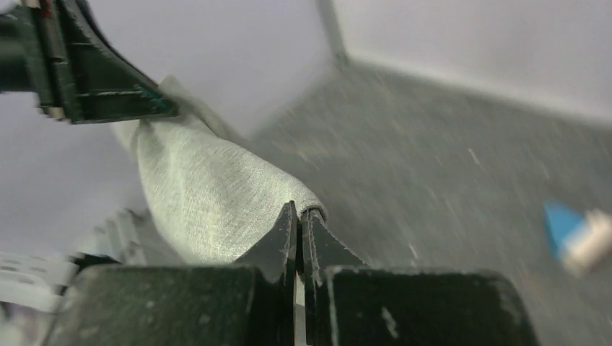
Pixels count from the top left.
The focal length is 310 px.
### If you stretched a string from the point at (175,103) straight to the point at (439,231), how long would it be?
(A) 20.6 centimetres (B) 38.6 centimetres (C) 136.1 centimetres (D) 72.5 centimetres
B

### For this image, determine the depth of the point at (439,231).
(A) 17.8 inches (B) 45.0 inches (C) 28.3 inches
A

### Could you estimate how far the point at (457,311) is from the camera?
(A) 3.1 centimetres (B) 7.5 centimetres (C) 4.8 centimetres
A

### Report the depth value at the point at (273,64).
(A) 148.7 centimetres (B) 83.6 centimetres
B

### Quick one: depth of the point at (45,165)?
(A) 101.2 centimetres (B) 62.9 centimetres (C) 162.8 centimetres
B

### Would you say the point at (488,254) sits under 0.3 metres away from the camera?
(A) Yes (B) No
B

